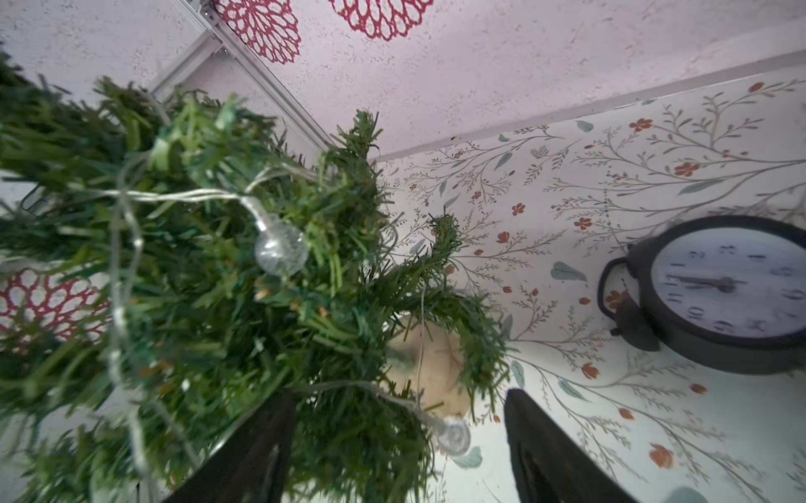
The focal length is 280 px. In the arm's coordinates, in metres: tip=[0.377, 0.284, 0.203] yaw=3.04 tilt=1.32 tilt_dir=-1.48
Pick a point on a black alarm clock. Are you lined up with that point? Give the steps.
Black alarm clock: pixel (725, 292)
Going straight down, the gripper lands at: (558, 483)
Offset right in the image: about 0.138 m
Offset up in the image: about 0.075 m
Image right, in the arm's axes = (cos(yaw), sin(yaw)) = (cos(3.04), sin(3.04)) = (-0.995, 0.101)
Image up, in the arm's axes = (-sin(yaw), cos(yaw)) = (-0.101, -0.995)
Move = offset right * image right + offset up * image up = 0.138 * (-0.995, 0.101) + 0.075 * (-0.101, -0.995) = (-0.145, -0.061) m
Goal = tip + move = (0.377, 0.284) + (-0.145, -0.061) = (0.232, 0.223) m
Length of the move = sqrt((-0.145)^2 + (-0.061)^2) = 0.157 m
Lined up (within 0.02 m)? 0.157 >= 0.02, so no
